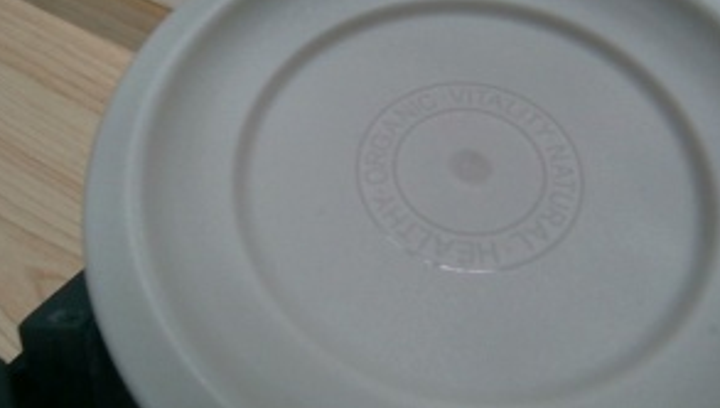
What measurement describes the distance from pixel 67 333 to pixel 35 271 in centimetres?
12.6

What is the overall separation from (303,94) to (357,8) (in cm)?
1.8

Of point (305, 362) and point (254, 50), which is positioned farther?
point (254, 50)

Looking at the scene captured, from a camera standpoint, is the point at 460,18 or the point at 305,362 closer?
the point at 305,362

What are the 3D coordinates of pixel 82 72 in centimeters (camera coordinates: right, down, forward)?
(-11.1, -5.3, 21.9)

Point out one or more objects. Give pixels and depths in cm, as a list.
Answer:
- round beige dish (482, 192): 7.8 cm

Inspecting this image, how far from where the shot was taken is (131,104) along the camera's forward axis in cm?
7.7

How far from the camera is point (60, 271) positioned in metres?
0.171

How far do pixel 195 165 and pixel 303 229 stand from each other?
0.018 m

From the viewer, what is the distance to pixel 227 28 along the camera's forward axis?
0.085m

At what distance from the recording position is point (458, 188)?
78 millimetres

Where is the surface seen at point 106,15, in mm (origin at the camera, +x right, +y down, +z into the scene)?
(-110, -82, 238)

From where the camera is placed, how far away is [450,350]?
6.6 cm

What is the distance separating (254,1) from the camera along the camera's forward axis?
0.286 ft

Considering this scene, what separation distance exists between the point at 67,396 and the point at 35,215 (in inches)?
5.43

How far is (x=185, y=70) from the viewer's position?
0.081 metres

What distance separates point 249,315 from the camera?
6.7cm
